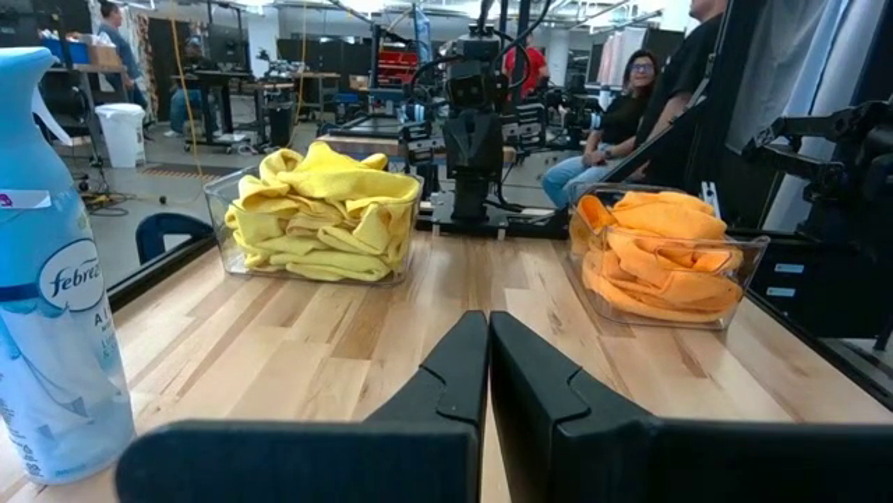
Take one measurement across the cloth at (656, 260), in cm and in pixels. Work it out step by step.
Real size ~ 14.8 cm
Edge pixels: (656, 193), (656, 317)
Size in the image = 317 - 193 = 124 px
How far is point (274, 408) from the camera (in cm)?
34.5
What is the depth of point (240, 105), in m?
4.672
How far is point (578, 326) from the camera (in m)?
0.491
